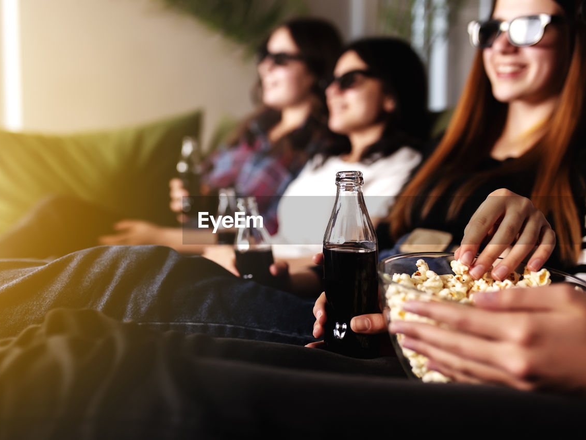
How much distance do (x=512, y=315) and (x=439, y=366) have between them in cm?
8

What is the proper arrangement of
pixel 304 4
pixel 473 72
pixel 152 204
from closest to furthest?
1. pixel 473 72
2. pixel 152 204
3. pixel 304 4

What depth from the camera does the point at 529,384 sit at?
0.36 m

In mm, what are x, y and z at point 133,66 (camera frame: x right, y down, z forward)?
(-751, -721, 2122)

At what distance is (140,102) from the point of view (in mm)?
2160

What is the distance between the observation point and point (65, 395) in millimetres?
349

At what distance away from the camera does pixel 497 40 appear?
908 mm

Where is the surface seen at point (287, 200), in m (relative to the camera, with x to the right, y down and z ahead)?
(-0.02, -0.06, 1.34)

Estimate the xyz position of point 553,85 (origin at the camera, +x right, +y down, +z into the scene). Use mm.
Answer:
(500, -257, 885)

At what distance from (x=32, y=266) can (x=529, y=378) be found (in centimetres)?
62

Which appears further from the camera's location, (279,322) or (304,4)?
(304,4)

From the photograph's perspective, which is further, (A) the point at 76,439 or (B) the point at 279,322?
(B) the point at 279,322

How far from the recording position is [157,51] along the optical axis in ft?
7.07

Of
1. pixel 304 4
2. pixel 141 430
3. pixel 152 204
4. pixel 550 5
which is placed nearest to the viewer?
pixel 141 430

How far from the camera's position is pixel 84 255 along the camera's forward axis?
2.06 feet

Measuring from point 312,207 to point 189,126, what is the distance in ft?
2.28

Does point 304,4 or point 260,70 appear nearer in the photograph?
point 260,70

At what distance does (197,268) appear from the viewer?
0.67m

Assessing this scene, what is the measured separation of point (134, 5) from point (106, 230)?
50.4 inches

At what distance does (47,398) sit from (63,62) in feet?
6.62

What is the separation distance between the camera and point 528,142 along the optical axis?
0.89 m

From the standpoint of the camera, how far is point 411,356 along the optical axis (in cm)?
45

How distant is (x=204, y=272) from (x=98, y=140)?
1076 millimetres
